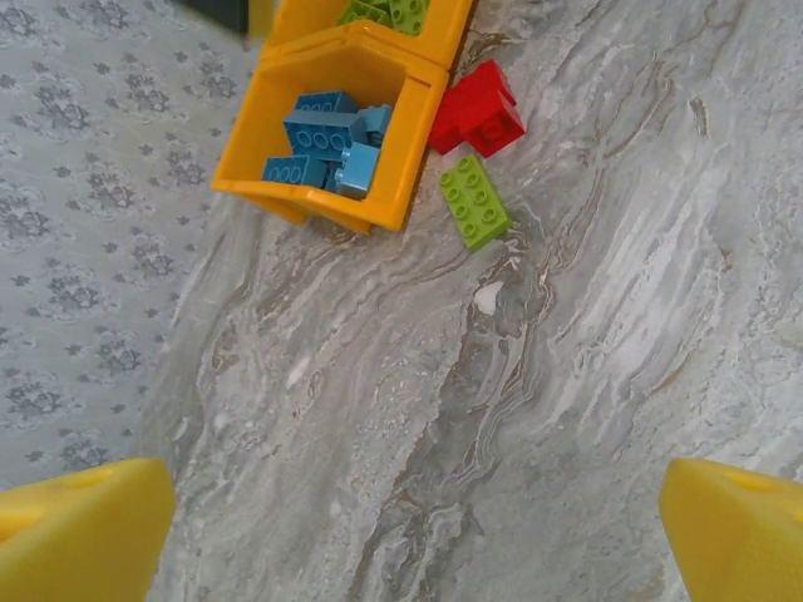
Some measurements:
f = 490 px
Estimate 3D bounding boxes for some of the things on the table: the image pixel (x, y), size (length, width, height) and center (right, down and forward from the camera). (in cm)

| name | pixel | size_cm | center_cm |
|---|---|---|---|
| red toy brick | [489, 123] | [3.4, 3.4, 2.9] | [5.9, -12.1, 32.5] |
| red toy brick | [488, 74] | [3.4, 3.0, 2.0] | [6.1, -14.1, 33.6] |
| red toy brick | [444, 136] | [4.0, 1.7, 2.0] | [3.7, -12.6, 35.0] |

